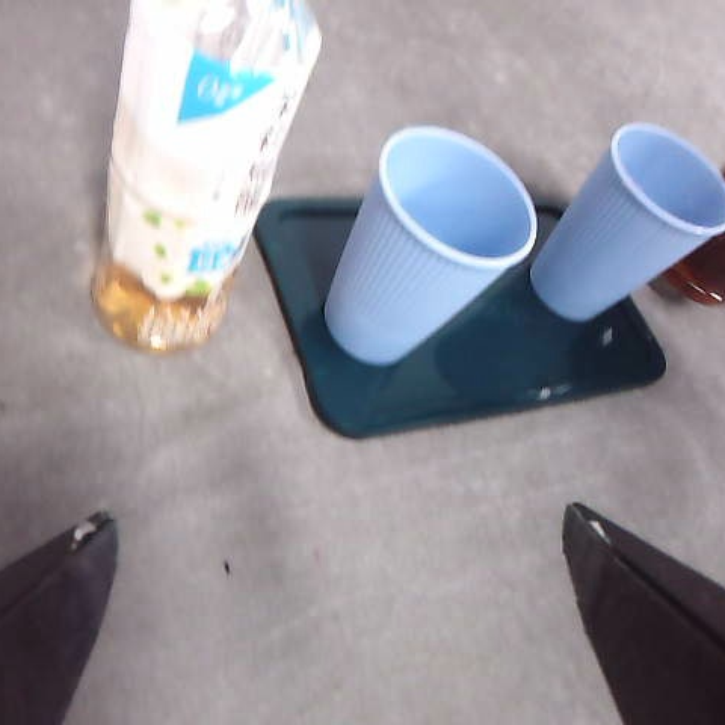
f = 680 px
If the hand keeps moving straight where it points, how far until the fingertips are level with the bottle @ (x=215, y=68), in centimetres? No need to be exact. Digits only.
13
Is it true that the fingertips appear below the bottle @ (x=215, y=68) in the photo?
yes
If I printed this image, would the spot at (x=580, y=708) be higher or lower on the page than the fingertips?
lower
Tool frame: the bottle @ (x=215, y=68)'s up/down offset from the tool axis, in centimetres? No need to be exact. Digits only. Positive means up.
8
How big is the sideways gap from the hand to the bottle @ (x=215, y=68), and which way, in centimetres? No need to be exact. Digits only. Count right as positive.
-4
